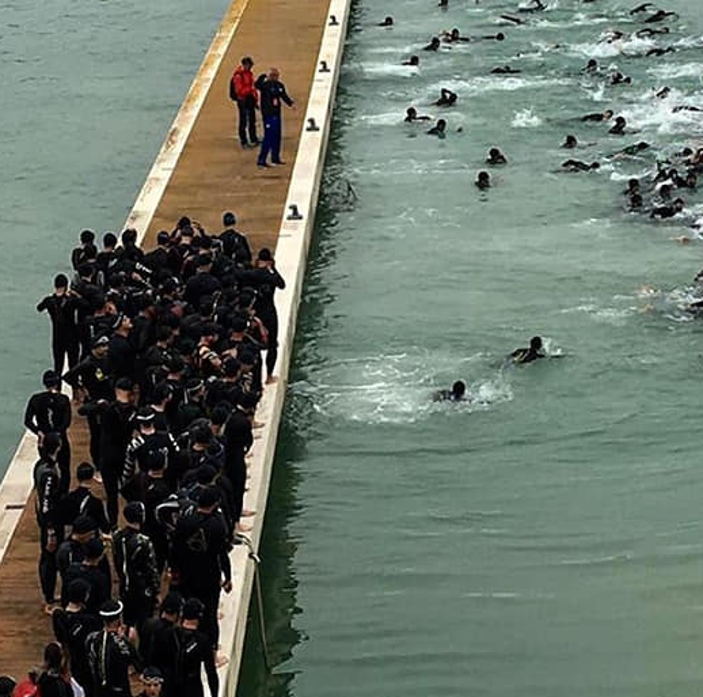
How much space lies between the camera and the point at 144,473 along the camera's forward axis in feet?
44.5

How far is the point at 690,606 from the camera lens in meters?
16.2

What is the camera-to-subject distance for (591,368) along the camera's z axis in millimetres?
20817

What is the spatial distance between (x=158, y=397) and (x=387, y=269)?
386 inches

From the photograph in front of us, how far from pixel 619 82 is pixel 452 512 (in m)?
16.1

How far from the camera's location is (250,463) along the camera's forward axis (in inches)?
660

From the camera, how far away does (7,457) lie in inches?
775

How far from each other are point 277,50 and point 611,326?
42.0ft

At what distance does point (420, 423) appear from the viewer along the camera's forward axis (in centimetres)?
1973

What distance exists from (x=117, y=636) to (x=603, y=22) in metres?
28.0

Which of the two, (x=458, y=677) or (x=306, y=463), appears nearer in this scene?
(x=458, y=677)

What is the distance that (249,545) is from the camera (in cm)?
1547

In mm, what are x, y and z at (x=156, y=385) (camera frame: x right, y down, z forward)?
(-1439, 270, 14770)

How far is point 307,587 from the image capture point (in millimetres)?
16707

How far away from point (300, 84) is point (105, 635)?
65.0 feet

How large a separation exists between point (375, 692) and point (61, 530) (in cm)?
281

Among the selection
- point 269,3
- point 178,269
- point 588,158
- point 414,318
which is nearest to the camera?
point 178,269

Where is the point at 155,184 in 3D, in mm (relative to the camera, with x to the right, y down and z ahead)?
(-2420, -2025, 24570)

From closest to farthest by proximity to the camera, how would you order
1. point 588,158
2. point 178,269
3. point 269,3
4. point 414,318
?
point 178,269
point 414,318
point 588,158
point 269,3

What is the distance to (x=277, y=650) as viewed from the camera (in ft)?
51.5

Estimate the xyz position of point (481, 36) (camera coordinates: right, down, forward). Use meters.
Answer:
(2.39, -5.76, 36.70)

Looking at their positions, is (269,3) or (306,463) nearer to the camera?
(306,463)

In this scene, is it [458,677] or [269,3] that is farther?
[269,3]
